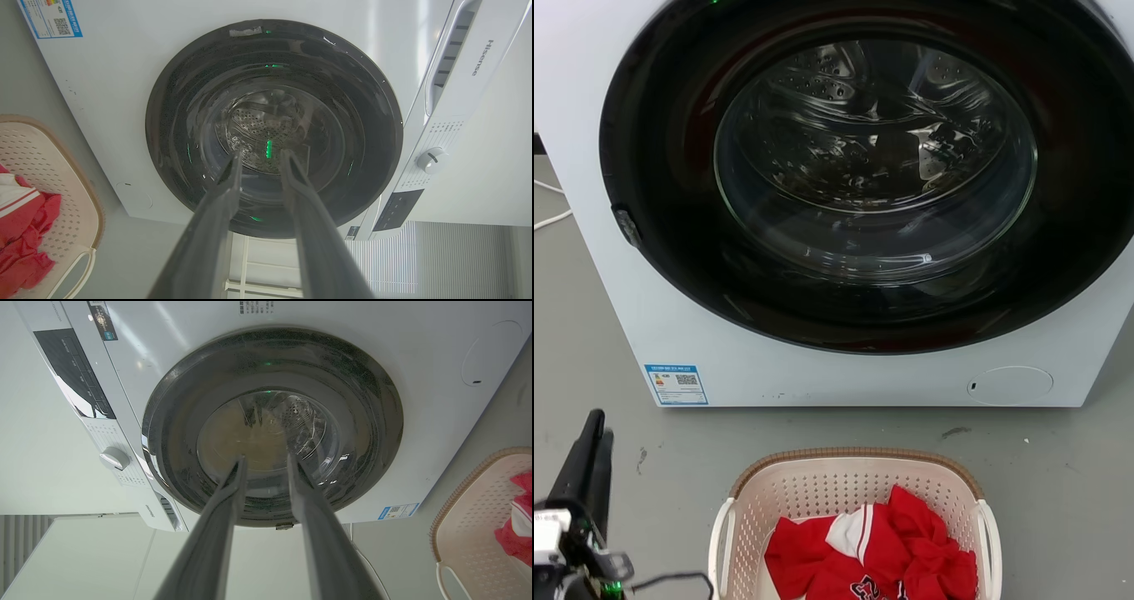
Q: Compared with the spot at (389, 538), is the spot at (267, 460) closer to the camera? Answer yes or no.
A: yes
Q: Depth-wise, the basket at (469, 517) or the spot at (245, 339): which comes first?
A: spot at (245, 339)
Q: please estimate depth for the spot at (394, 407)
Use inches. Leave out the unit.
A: 13.9
